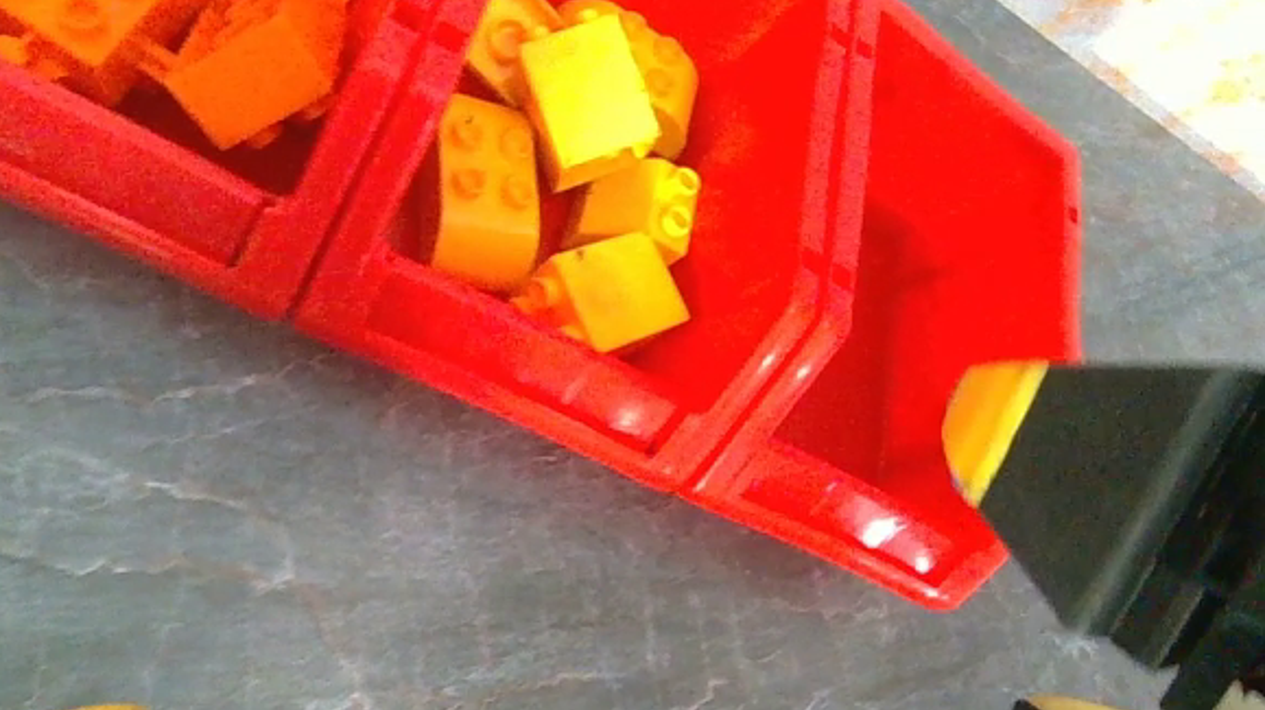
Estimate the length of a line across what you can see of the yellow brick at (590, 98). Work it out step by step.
Actual size ≈ 3.3 cm
Endpoints: (535, 119), (641, 81)
Size in pixels = √((641 − 535)² + (119 − 81)²) = 113 px
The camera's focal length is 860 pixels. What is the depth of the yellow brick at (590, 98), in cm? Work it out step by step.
Distance = focal length × actual size ÷ size in pixels = 860 × 3.3 ÷ 113 = 25.1 cm
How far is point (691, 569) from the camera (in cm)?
28.6
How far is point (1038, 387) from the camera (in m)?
0.18
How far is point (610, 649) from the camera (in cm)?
26.4
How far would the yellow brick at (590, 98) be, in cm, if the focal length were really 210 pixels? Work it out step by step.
Distance = focal length × actual size ÷ size in pixels = 210 × 3.3 ÷ 113 = 6.1 cm
